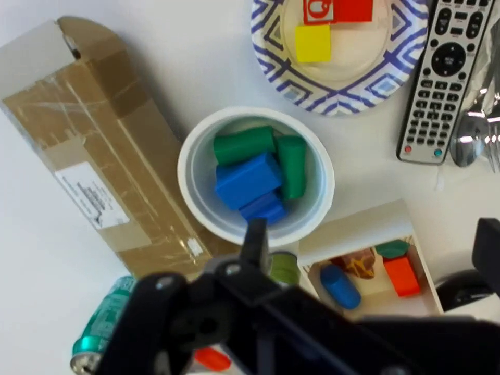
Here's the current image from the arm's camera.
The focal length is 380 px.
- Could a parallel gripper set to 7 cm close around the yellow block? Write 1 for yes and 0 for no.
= 1
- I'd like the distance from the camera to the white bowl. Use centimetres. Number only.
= 36.7
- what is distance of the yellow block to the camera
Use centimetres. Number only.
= 34.3
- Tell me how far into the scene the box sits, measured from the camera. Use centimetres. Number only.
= 41.1
